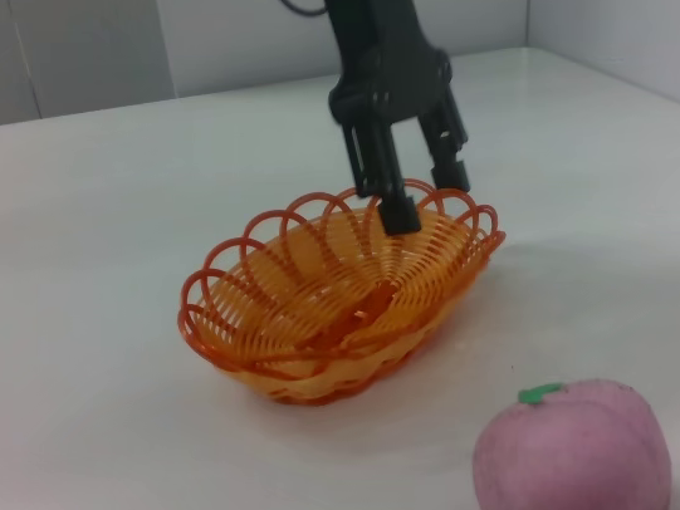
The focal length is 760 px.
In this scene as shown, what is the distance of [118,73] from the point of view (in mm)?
849

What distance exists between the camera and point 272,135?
650mm

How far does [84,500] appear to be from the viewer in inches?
11.39

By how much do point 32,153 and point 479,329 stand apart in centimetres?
44.7

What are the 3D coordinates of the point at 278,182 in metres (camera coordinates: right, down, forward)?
(-0.045, -0.053, 0.554)

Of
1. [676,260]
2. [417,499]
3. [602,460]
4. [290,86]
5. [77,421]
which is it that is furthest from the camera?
[290,86]

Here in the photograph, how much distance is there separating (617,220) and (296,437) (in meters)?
0.256

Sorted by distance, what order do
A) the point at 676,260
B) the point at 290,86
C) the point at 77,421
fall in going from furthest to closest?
the point at 290,86
the point at 676,260
the point at 77,421

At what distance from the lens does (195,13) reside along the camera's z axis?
0.749 metres

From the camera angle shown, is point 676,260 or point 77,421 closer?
point 77,421

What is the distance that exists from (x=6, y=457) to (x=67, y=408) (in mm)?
33

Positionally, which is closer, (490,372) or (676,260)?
(490,372)

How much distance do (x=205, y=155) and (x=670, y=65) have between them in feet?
1.284

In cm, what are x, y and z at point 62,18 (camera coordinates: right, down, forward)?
(-29.1, -24.9, 81.1)

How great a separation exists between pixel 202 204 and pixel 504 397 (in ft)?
0.923

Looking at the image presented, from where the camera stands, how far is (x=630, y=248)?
42.9 centimetres

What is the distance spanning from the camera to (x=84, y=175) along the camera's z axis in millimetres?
593

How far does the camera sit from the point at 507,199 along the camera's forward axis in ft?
1.636

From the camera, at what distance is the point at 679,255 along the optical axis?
417mm

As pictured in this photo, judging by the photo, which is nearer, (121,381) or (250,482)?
(250,482)

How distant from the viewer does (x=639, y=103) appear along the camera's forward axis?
64.7 cm

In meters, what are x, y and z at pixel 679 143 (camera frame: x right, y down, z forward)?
(0.248, -0.081, 0.562)

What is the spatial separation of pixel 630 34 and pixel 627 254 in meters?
0.336
